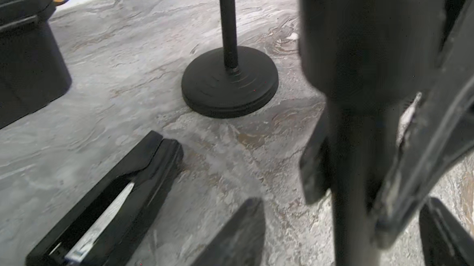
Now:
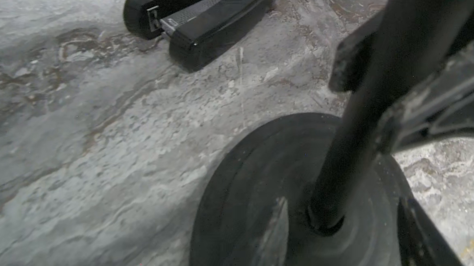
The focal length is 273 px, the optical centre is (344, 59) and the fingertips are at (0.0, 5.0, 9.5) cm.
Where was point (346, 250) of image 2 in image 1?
out of view
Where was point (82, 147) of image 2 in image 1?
out of view
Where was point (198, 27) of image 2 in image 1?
[103, 248]
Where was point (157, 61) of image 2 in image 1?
out of view
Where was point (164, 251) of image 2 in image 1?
out of view
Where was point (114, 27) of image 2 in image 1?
out of view
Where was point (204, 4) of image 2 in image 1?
[108, 213]
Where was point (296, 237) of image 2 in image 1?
out of view
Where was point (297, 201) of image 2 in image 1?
out of view
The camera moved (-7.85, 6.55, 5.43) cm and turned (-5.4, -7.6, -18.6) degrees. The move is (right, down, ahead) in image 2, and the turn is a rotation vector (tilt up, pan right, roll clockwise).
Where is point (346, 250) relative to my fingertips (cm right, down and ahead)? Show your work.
In image 1: out of view, so can't triangulate
Estimated depth ~ 11.9 cm
Right of the camera ~ 0.1 cm
Down from the camera ~ 7.8 cm
From the fingertips = (right, down, depth) - fingertips = (0.1, 7.8, 11.9) - (0.0, 5.0, 9.5) = (0.1, 2.8, 2.4) cm
Between the fingers? no
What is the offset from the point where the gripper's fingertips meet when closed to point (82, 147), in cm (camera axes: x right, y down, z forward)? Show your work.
In image 1: out of view, so can't triangulate
Estimated depth ~ 12.8 cm
Right of the camera ~ -12.3 cm
Down from the camera ~ 3.9 cm
From the fingertips = (right, down, depth) - fingertips = (-12.3, 3.9, 12.8) - (0.0, 5.0, 9.5) = (-12.3, -1.1, 3.3) cm
Between the fingers? no
